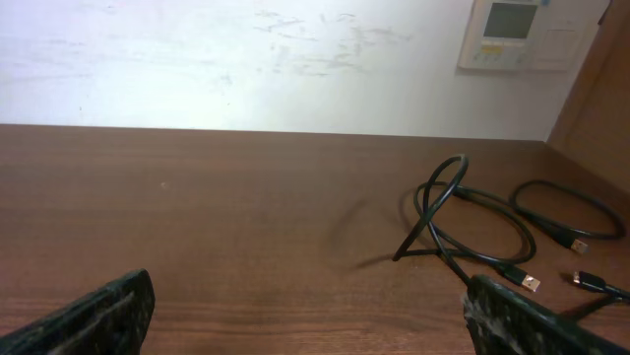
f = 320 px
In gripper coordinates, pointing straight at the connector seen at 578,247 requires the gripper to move down.
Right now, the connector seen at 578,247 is 424 mm from the gripper tips.
